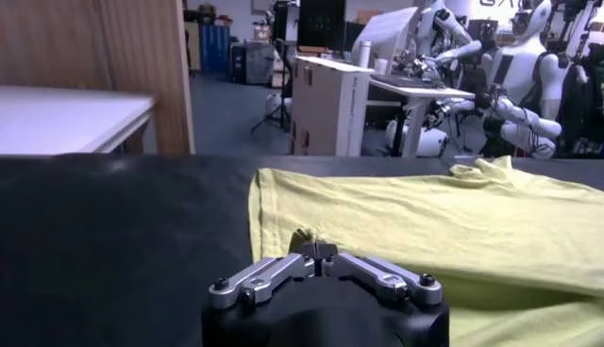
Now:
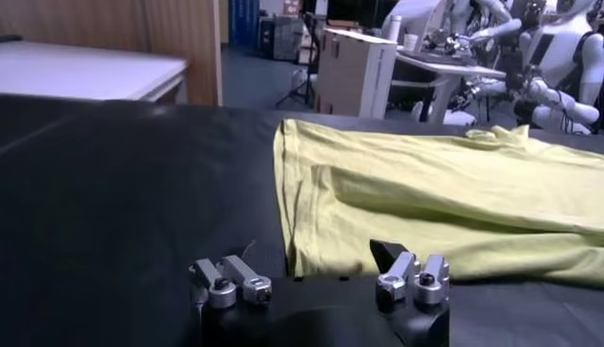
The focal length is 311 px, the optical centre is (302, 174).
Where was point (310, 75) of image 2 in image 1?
[284, 99]
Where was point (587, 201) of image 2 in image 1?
[588, 245]
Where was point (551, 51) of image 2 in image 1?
[512, 71]
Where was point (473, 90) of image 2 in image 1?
[443, 109]
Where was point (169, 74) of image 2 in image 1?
[133, 116]
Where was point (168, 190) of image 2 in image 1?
[124, 278]
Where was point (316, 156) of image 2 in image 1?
[297, 213]
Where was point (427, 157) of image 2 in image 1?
[417, 204]
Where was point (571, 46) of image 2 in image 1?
[529, 66]
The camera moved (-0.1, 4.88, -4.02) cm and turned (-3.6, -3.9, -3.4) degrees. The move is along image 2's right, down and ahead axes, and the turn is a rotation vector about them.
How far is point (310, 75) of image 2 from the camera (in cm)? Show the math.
In image 1: (284, 99)
Lens distortion: small
With the camera's turn undone = (284, 99) rotated by (3.6, 3.9, 3.4) degrees = (310, 78)
Disparity in y = 78 - 75 = 3 px, too small to triangulate
Estimated depth ≈ 355.9 cm
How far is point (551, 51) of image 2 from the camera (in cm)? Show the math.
In image 1: (512, 71)
Lens distortion: small
With the camera's turn undone = (512, 71) rotated by (3.6, 3.9, 3.4) degrees = (557, 57)
Disparity in x = 557 - 551 = 6 px, too small to triangulate
Estimated depth ≈ 167.9 cm
